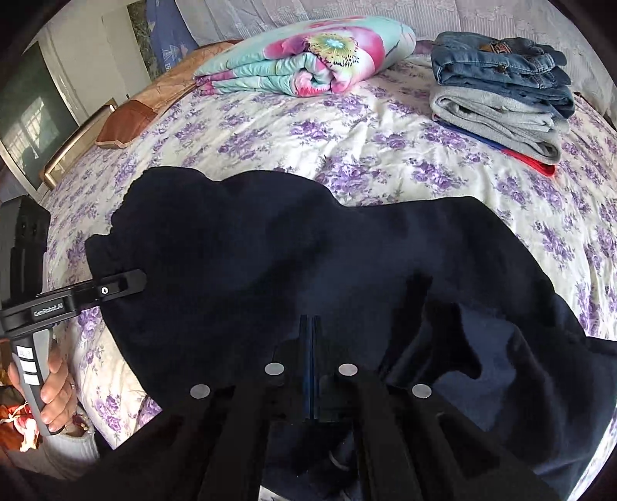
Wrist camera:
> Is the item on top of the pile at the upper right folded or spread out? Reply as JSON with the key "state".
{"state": "folded"}
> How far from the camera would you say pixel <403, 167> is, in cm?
Somewhere near 21.9cm.
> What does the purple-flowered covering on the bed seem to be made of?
It seems to be made of a printed woven fabric, perhaps cotton.
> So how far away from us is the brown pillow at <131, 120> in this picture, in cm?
The depth is 39.7cm.
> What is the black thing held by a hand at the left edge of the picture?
A hand-held gripper device
